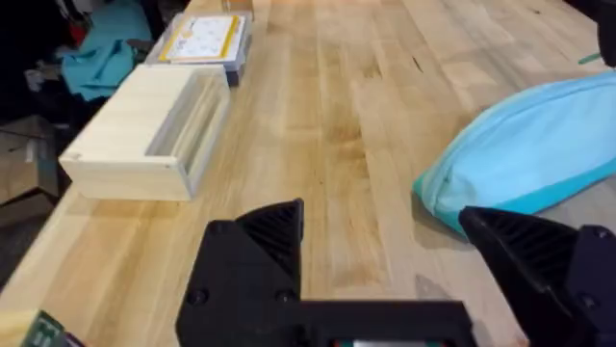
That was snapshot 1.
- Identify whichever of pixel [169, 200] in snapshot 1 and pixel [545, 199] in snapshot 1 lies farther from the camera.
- Probably pixel [169, 200] in snapshot 1.
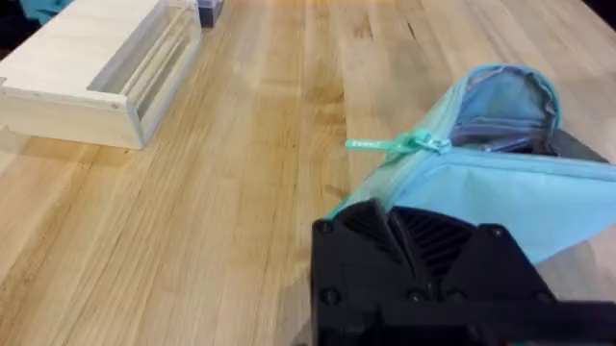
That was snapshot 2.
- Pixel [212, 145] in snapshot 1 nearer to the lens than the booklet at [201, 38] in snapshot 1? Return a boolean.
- true
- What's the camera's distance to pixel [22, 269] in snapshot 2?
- Depth: 0.229 metres.
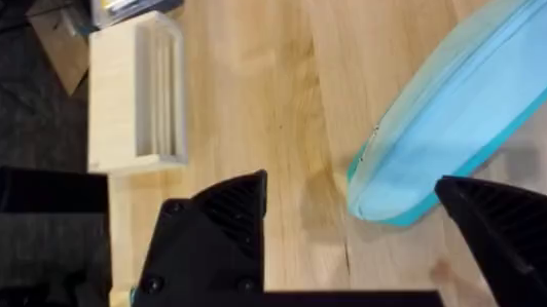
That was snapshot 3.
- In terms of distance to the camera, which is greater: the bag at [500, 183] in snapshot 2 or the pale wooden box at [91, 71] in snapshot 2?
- The pale wooden box is further away.
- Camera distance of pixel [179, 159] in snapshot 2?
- Roughly 0.302 metres from the viewpoint.
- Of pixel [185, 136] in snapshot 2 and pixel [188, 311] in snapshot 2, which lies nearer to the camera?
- Pixel [188, 311] in snapshot 2 is closer to the camera.
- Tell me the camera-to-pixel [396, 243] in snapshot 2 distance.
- It's 0.131 metres away.
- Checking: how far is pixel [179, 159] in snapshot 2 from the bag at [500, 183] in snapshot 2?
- 0.243 metres or so.
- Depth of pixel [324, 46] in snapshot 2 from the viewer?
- It's about 0.441 metres away.
